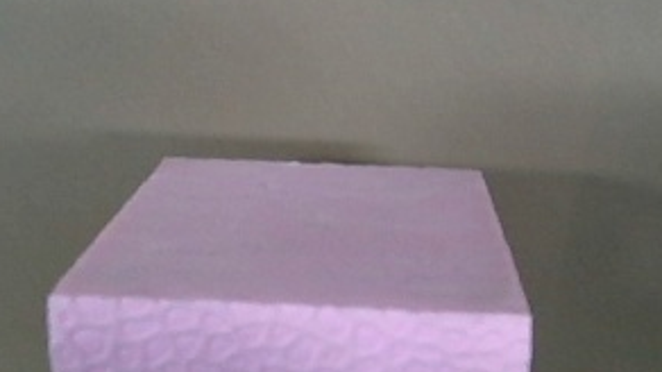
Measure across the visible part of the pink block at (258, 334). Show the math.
Real span ≈ 5.9 cm
Edges: (52, 326), (530, 345)
Apparent span = √((530 - 52)² + (345 - 326)²) = 478 px
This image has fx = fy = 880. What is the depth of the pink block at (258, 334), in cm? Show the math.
Distance = focal length · real span / apparent span = 880 · 5.9 / 478 = 10.9 cm
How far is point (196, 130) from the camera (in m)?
0.214
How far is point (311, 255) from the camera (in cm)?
12.3
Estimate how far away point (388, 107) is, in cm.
21.3
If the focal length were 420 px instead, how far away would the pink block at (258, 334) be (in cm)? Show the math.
Distance = focal length · real span / apparent span = 420 · 5.9 / 478 = 5.2 cm
